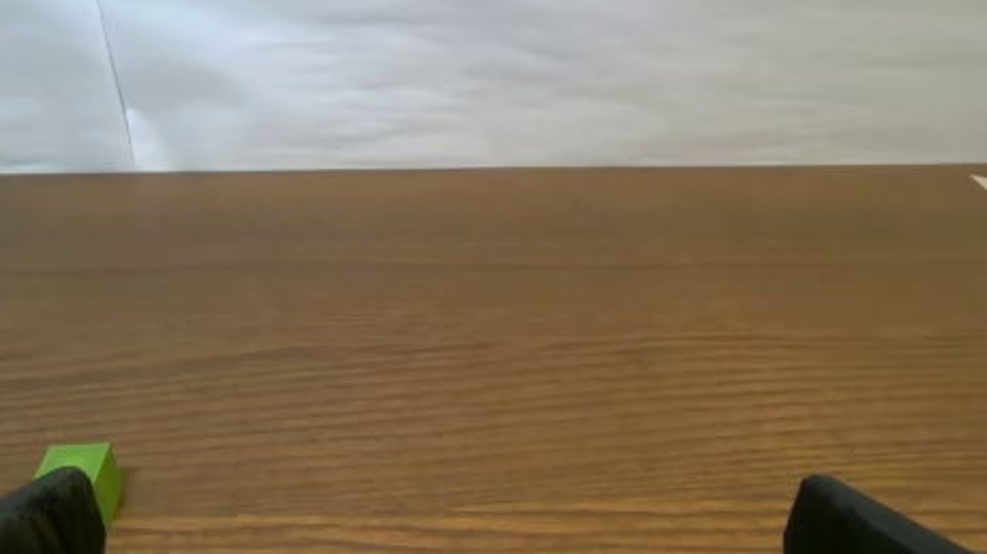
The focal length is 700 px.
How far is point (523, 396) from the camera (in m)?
0.38
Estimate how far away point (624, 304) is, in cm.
44.9
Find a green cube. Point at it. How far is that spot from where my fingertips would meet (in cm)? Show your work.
Where the fingertips would meet: at (447, 504), depth ≈ 9.8 cm
Green cube: at (69, 452), depth ≈ 30.3 cm
Forward = object depth − fingertip depth = 30.3 − 9.8 = 20.5 cm
Right of the fingertips ≈ -16.4 cm
Down from the fingertips ≈ 3.9 cm
Distance = √(forward² + right² + down²) = √(20.5² + (-16.4)² + 3.9²) = 26.5 cm
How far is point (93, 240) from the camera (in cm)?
51.2
